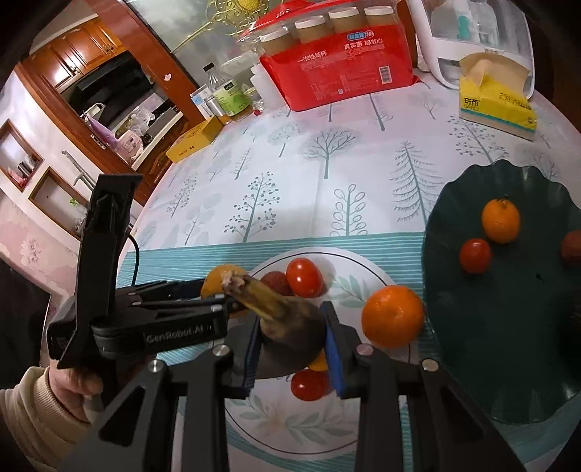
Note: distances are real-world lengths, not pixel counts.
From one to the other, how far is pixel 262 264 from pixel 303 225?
0.06m

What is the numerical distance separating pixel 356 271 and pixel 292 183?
0.509ft

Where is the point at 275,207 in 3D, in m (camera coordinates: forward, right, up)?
(0.276, -0.020, 0.053)

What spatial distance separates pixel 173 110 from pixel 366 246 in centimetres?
188.7

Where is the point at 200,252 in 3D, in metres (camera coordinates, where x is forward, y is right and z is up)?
(0.299, -0.130, -0.004)

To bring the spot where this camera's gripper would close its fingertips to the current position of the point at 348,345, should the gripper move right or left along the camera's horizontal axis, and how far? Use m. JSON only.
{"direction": "right", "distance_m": 0.022}

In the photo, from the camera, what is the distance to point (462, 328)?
11.5 centimetres

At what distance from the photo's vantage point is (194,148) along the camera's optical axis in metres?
0.55

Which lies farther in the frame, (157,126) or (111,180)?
(157,126)

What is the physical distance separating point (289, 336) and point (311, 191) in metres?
0.20

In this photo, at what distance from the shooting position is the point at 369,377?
6.1 cm

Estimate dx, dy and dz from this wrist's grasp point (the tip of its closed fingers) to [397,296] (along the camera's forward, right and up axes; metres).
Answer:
(0.002, 0.069, 0.006)

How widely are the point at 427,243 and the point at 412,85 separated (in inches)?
15.40

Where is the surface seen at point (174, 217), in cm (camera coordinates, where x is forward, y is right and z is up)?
(39.8, -23.4, 6.5)

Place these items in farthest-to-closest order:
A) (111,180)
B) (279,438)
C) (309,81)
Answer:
1. (309,81)
2. (279,438)
3. (111,180)

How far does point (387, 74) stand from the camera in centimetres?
29.5

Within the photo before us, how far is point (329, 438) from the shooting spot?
0.12m

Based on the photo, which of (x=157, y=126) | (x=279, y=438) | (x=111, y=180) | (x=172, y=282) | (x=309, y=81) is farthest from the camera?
(x=157, y=126)

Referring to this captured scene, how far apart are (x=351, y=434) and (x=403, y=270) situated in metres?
0.14

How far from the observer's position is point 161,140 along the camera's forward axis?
1.24 metres

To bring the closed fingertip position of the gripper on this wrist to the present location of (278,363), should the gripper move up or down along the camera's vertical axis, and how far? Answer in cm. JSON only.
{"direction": "down", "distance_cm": 2.1}

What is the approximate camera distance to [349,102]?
13.77 inches

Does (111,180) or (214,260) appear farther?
(214,260)

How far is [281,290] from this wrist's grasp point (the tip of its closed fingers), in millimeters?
58

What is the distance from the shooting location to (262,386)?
0.560ft

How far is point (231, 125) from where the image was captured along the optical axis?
0.54 m

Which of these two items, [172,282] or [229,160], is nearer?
[172,282]
